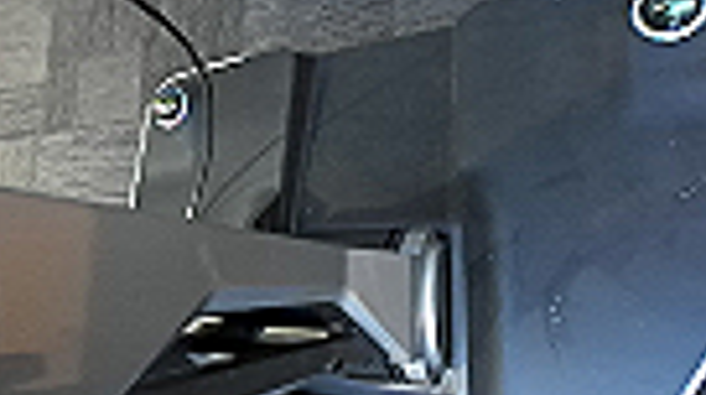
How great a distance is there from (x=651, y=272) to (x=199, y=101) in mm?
513

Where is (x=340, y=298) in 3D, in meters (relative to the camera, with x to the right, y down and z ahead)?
(-0.007, 0.057, 0.252)

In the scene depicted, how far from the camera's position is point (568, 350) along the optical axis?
35.5 cm

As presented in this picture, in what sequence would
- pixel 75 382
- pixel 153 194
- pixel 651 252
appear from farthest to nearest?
pixel 153 194 → pixel 651 252 → pixel 75 382

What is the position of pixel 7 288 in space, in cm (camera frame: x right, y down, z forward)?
(-7.5, 2.0, 9.4)

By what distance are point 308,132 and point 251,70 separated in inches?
4.42

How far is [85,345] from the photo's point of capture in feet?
0.361

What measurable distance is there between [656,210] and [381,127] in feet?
0.884

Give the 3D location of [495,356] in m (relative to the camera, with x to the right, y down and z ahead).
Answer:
(0.118, 0.131, 0.373)

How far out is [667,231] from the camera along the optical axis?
0.354 metres

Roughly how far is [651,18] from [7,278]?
0.470 metres

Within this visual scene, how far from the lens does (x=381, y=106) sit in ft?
1.715

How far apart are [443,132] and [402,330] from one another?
0.811ft

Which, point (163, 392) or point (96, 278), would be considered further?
point (163, 392)

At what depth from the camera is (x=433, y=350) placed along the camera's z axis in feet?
1.086

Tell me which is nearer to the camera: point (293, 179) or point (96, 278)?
point (96, 278)

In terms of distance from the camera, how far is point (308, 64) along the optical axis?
0.566 m

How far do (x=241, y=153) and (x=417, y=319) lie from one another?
313 mm

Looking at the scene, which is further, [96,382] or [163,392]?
[163,392]

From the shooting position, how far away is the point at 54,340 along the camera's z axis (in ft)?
0.337

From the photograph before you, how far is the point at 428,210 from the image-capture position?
453mm

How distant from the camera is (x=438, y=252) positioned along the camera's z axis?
356mm

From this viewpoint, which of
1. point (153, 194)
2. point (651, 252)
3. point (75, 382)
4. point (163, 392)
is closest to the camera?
point (75, 382)
